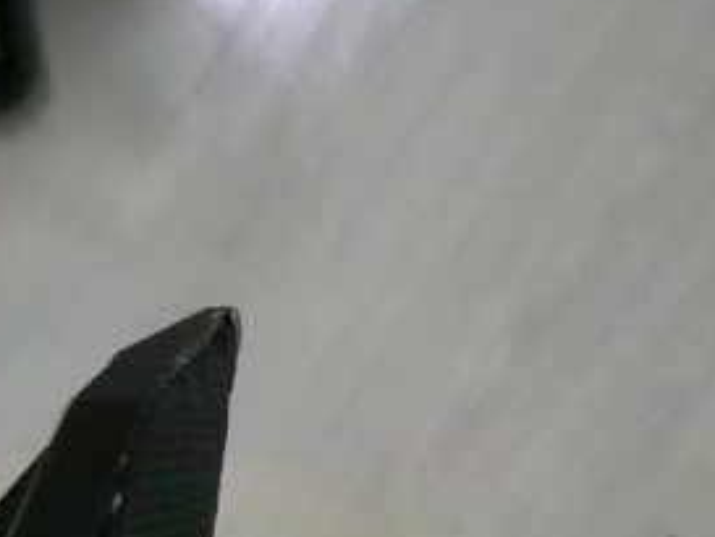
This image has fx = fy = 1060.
Operator: What's the camera depth reading for the spot at pixel (273,307)? (Unit: inches) Answer in JSON.
Robot: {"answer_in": 25.7}
Operator: What's the distance from my viewpoint to the spot at pixel (425,446)? (Unit: inches) Answer in JSON.
Robot: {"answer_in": 27.3}
Operator: what is distance of the spot at pixel (485,95) to the camera
(Unit: inches) Answer in JSON.
Robot: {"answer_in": 24.1}
Operator: Tell me the distance from the viewpoint to the spot at pixel (134,305). (Unit: inches) Answer in JSON.
Robot: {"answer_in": 25.3}
Operator: Please report the distance between the lens and the spot at pixel (527,302). (Unit: inches) Answer in JSON.
Robot: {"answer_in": 26.2}
Operator: How far apart are the spot at pixel (239,276) and the spot at pixel (425,446) in real space, point to point? (Unit: inches) Answer in JSON.
Robot: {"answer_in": 6.5}
Operator: How far off is the spot at pixel (485,430) from whoever took this picture? (Unit: inches) Answer in JSON.
Robot: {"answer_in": 27.3}
